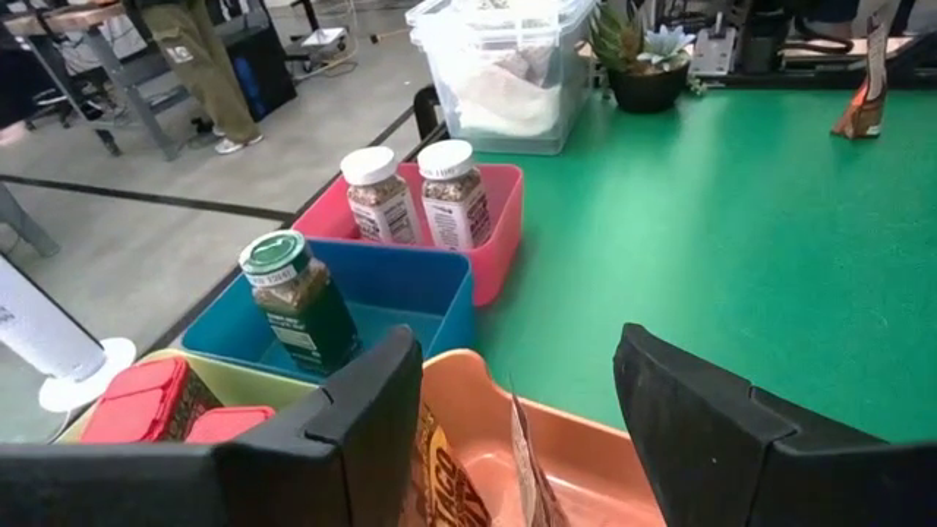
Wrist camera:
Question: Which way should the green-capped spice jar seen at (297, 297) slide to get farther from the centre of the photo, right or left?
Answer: left

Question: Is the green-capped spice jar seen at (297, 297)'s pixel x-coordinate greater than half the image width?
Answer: no

